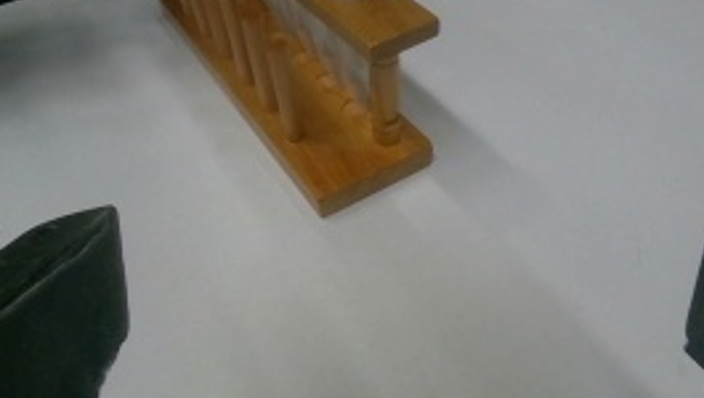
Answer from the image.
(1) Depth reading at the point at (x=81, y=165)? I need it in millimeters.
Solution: 320
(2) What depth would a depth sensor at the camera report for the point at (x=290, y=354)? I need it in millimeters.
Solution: 236
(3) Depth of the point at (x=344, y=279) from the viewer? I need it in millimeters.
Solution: 260
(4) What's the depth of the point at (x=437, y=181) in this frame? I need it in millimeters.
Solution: 296
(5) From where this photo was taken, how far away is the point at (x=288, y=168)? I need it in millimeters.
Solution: 294
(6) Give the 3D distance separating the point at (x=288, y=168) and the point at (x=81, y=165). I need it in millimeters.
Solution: 122
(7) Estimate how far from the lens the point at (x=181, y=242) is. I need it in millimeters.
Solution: 279
